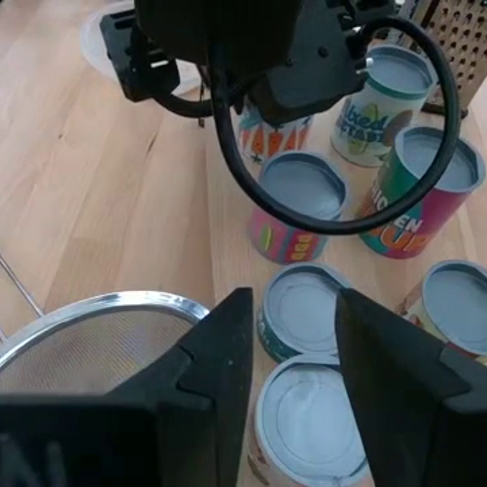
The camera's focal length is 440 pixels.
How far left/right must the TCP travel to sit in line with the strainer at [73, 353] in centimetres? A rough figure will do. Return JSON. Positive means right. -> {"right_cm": -13}
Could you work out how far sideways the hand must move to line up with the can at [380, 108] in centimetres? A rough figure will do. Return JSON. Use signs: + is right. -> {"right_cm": 9}
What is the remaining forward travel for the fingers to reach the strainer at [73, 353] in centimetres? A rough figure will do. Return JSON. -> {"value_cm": 16}
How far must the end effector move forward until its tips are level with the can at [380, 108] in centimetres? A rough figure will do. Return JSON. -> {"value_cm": 28}
